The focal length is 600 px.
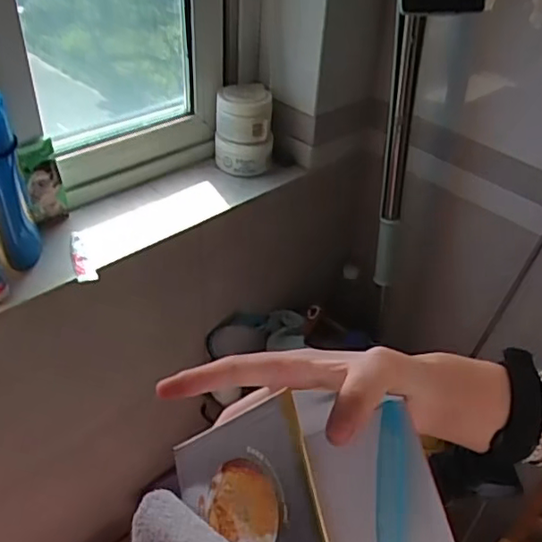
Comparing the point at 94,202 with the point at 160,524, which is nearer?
the point at 160,524

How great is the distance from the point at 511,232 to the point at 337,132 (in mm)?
329

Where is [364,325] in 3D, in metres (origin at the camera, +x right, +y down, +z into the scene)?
(0.176, 0.102, 1.117)

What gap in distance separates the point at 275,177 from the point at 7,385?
53.5 centimetres

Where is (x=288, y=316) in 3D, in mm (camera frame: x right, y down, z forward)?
(33, 85, 1116)

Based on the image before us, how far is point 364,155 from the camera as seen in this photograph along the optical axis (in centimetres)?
106.9

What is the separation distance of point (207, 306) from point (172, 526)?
2.439ft

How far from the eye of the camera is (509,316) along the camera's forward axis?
92.8cm

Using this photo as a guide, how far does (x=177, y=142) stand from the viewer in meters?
0.987

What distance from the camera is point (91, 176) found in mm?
903

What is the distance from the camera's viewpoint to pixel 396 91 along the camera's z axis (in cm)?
89.8

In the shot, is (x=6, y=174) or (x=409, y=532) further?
(x=6, y=174)

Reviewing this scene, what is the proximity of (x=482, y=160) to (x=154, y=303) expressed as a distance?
55.6cm

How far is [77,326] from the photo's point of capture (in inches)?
36.35

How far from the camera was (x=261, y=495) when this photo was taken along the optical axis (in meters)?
0.261

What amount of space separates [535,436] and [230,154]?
2.374ft

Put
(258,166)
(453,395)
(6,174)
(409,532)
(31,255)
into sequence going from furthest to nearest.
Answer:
(258,166)
(31,255)
(6,174)
(453,395)
(409,532)

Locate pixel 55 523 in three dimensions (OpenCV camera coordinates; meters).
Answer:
(-0.377, 0.443, 1.038)

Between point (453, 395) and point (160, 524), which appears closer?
point (160, 524)

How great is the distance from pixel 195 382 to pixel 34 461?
2.580ft

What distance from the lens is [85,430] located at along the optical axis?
100.2 centimetres

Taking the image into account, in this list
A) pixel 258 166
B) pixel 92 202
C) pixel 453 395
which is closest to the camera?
pixel 453 395

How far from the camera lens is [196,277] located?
974 mm
